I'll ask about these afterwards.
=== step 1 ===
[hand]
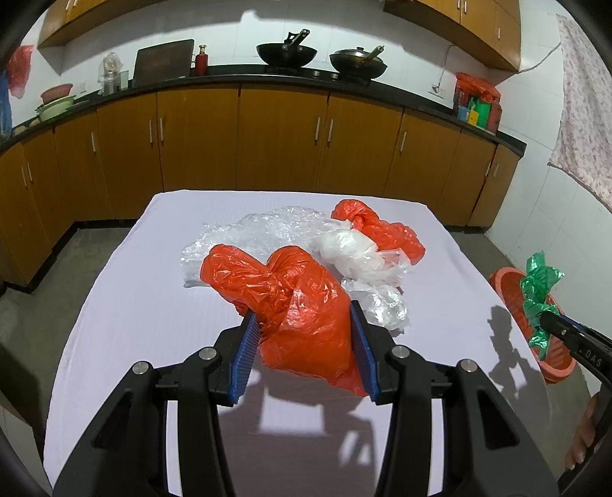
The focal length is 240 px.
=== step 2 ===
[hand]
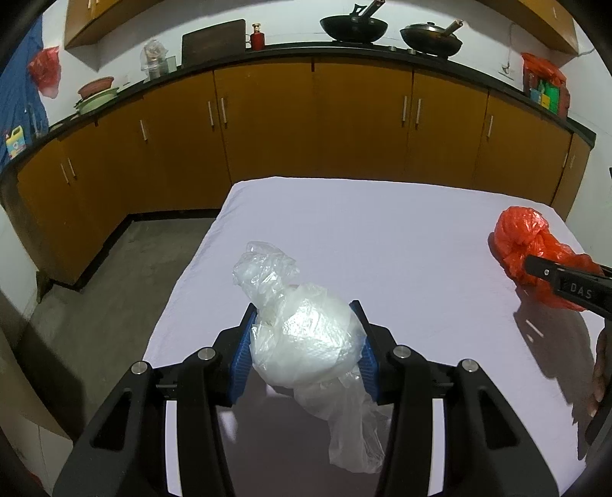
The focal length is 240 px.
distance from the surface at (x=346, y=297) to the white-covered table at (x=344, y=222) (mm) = 97
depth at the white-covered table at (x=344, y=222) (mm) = 247
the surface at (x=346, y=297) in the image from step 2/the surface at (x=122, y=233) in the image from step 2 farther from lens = surface at (x=122, y=233) in the image from step 2
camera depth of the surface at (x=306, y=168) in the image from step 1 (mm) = 1053
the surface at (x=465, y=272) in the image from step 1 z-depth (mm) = 313
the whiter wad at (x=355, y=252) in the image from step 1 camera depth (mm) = 238
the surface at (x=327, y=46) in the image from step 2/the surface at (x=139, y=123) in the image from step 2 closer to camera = surface at (x=327, y=46) in the image from step 2
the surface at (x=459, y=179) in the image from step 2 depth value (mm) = 900
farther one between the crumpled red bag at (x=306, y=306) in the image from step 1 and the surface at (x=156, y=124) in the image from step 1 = surface at (x=156, y=124) in the image from step 1
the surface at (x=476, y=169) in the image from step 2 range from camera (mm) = 851
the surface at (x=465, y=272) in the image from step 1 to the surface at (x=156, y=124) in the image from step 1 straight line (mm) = 1184
